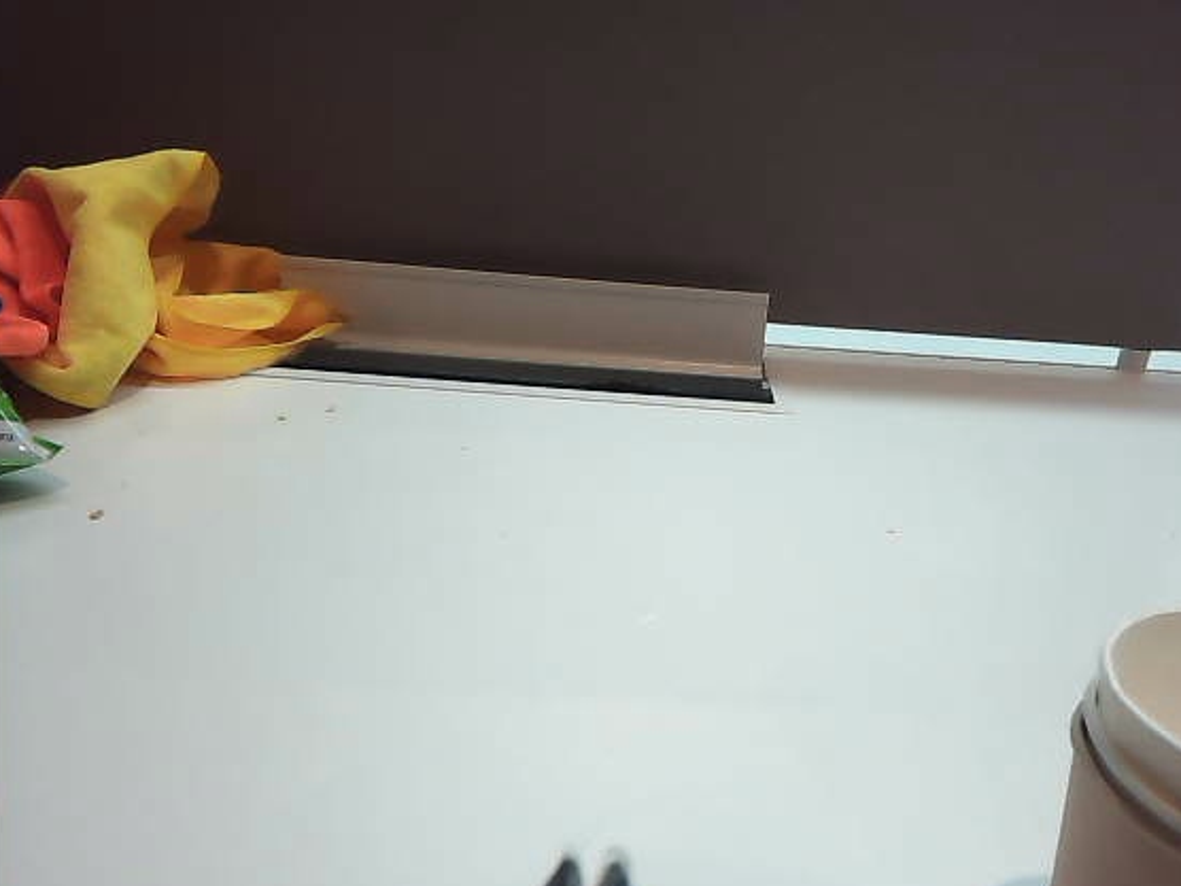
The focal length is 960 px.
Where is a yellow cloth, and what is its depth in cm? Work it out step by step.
Pixel: (158, 302)
Edge pixels: (150, 154), (180, 378)
Size in the image = sqrt((180 - 150)^2 + (378 - 154)^2) = 226 px
Physical size: about 14.0 cm
Distance from the camera = focal length * physical size / size in the image = 960 * 14.0 / 226 = 59.5 cm
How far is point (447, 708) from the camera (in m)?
0.363
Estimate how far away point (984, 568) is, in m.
0.490
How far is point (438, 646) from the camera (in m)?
0.396
